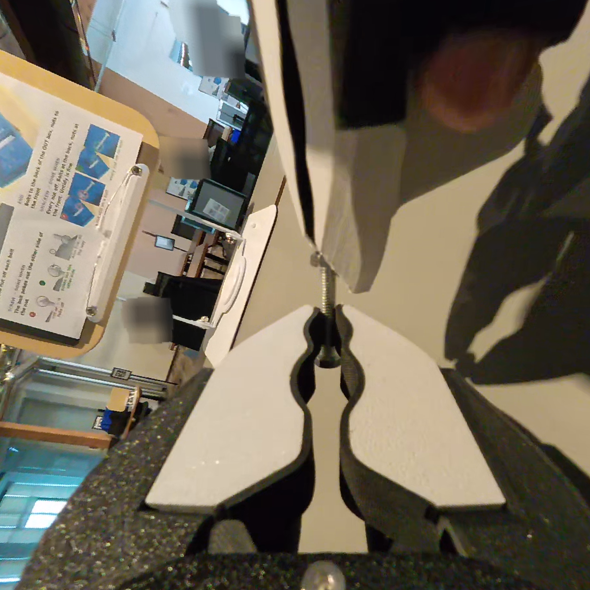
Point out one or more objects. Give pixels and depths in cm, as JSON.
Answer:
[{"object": "bolt", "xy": [328, 332], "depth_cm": 12.5}]

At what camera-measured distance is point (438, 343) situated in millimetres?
159

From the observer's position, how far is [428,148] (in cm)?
8.9

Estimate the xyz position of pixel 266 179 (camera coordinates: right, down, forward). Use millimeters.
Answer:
(-37, -168, 584)

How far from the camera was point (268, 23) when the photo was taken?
0.11 metres

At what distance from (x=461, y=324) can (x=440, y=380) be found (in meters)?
0.07

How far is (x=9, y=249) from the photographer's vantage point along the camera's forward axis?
493mm

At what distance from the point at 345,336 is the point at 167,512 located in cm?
6.8

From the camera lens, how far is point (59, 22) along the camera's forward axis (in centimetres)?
413.9

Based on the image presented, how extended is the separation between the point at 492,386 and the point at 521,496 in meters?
0.08

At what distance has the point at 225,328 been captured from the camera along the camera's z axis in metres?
0.50

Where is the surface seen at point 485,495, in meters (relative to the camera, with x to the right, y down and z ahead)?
(0.035, 0.037, 0.059)

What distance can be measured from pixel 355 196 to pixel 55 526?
85 millimetres

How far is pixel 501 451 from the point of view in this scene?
0.221 ft

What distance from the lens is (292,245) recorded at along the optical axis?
0.38 meters
